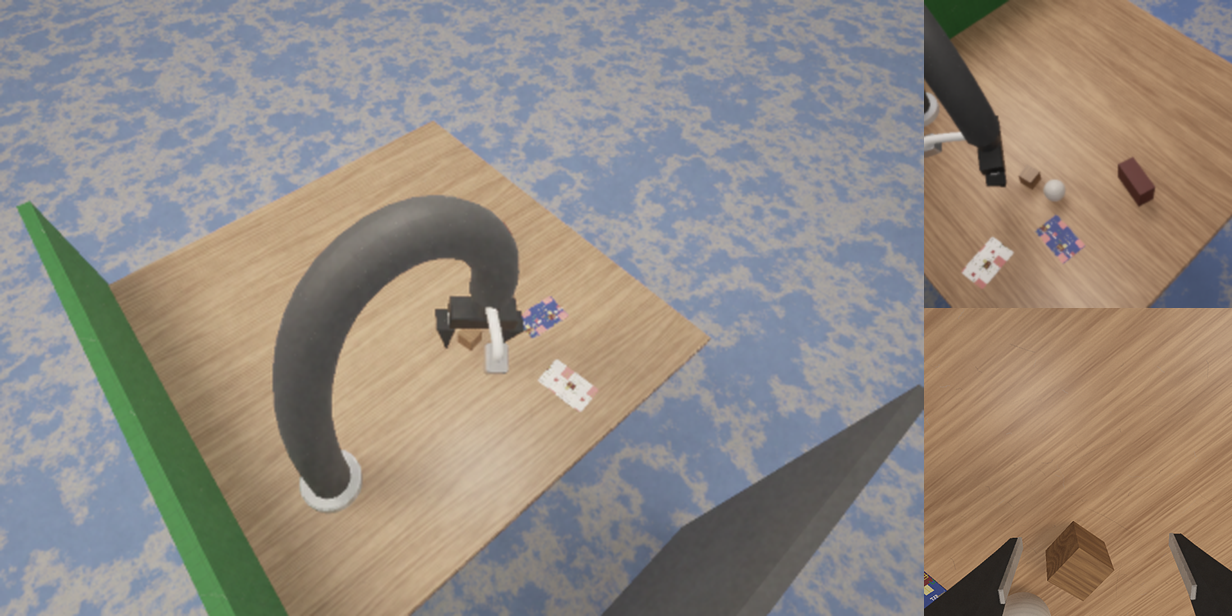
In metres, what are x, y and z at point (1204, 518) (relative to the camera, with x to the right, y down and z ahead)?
(0.096, 0.042, 0.233)

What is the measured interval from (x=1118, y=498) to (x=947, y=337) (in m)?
0.142

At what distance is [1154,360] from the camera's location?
18.5 centimetres

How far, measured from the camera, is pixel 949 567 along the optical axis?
0.718 ft

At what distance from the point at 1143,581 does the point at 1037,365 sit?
0.181m

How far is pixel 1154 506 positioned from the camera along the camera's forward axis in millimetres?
223

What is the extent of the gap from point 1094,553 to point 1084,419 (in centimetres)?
8.5

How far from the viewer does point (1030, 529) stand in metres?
0.216

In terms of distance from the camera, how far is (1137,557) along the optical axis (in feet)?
0.781

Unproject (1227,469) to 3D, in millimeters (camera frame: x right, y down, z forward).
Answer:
(106, 6, 220)

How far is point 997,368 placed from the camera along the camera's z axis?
6.90 inches

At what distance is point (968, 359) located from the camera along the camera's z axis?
172 millimetres

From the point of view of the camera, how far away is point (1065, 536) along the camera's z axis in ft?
0.696

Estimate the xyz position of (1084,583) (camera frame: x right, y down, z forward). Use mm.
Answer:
(4, 78, 201)

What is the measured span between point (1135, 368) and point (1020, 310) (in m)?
0.071

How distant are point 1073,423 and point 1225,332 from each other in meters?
0.106

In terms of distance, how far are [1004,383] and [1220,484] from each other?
0.536 feet

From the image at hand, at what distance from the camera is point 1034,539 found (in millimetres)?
220
